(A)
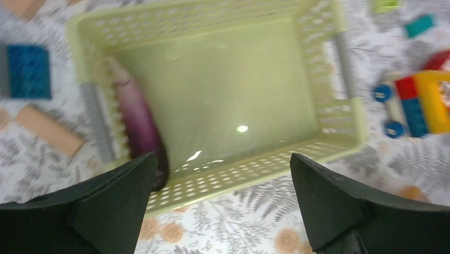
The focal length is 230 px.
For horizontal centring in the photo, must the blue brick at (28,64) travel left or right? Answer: right
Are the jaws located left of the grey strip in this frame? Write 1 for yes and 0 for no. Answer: 0
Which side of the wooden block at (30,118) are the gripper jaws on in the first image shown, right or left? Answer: right
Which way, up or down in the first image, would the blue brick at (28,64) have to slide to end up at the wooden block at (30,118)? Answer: down
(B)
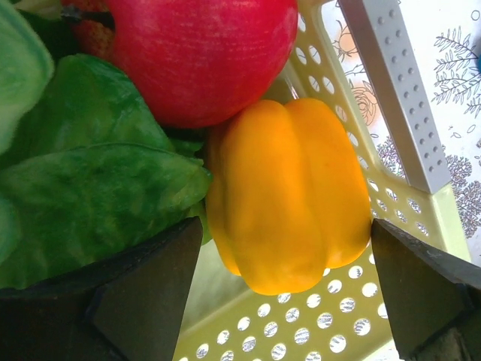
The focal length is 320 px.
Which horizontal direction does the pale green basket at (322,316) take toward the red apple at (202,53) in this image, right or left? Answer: left
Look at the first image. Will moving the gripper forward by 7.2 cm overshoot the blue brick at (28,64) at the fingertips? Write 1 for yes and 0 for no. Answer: 0
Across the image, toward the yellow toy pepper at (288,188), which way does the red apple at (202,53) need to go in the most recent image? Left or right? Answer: right
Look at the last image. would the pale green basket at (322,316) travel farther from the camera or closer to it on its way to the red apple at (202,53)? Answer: closer
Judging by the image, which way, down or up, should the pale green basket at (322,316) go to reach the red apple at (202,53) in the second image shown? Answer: up
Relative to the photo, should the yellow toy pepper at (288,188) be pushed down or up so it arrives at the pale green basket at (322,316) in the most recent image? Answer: down
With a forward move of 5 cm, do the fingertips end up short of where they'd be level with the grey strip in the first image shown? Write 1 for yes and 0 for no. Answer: 1
